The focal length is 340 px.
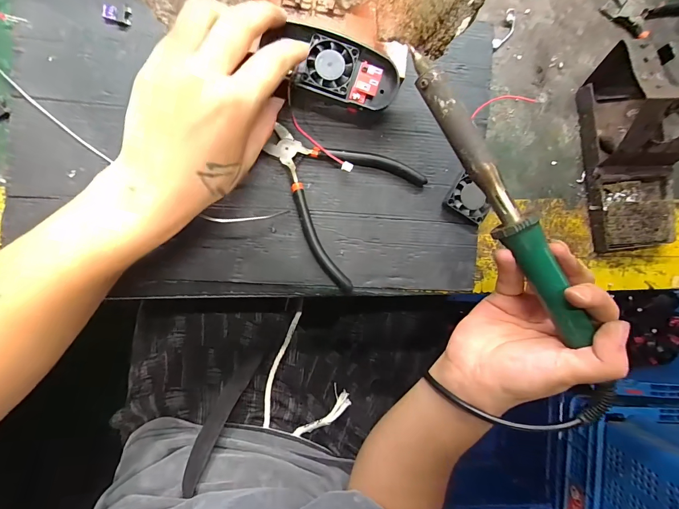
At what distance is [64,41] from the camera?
0.940 ft

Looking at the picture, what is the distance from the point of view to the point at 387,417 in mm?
346

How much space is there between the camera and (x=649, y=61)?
277mm

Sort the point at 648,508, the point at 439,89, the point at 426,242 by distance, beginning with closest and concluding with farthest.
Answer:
the point at 439,89
the point at 426,242
the point at 648,508

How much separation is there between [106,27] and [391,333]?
0.448 meters

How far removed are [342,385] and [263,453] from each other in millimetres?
123

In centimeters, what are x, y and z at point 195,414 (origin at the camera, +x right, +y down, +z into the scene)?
(-17.0, 18.8, 39.9)

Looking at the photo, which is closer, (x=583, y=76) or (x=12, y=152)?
(x=12, y=152)

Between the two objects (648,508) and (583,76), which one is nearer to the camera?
(583,76)

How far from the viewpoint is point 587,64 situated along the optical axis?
340 millimetres

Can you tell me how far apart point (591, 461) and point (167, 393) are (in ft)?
3.151

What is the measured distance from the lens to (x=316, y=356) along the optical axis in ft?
1.482

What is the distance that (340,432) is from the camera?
426mm

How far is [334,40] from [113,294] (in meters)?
0.281

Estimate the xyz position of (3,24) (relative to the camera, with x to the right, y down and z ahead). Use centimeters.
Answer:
(-28.0, -19.1, 28.3)

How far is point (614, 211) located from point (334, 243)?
0.265 meters

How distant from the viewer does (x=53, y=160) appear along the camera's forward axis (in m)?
0.283

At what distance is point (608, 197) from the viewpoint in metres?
0.327

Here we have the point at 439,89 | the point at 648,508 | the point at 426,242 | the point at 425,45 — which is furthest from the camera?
the point at 648,508

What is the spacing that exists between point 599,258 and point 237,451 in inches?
16.68

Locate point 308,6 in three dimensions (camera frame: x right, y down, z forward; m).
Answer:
(-0.027, -0.215, 0.295)

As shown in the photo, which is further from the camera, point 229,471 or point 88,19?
point 229,471

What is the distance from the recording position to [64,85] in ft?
0.947
